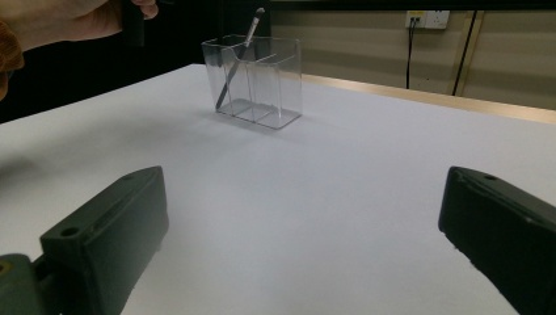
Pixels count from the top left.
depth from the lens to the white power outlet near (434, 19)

Roughly 122.7 cm.

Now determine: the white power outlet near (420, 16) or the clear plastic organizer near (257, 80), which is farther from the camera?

The white power outlet.

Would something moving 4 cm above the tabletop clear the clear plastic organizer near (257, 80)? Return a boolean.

False

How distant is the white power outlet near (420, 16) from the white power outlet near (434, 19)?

Roughly 6.0 cm.

